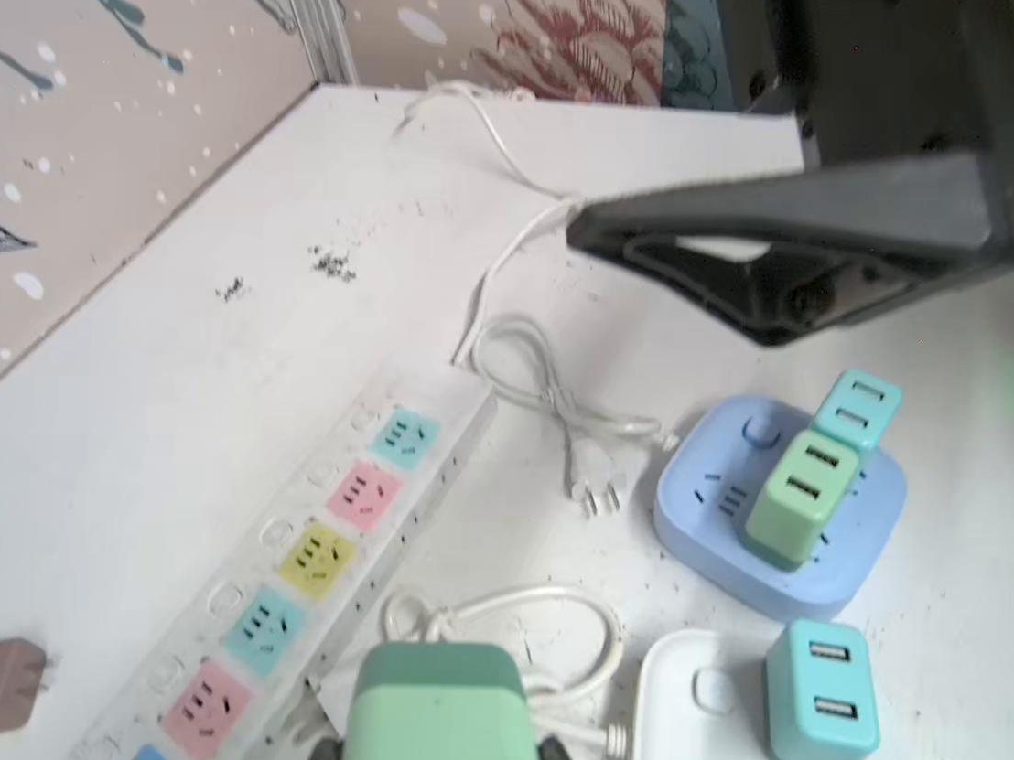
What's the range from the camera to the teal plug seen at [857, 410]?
271 millimetres.
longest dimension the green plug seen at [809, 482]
54 millimetres.
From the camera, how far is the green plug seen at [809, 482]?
256 millimetres.
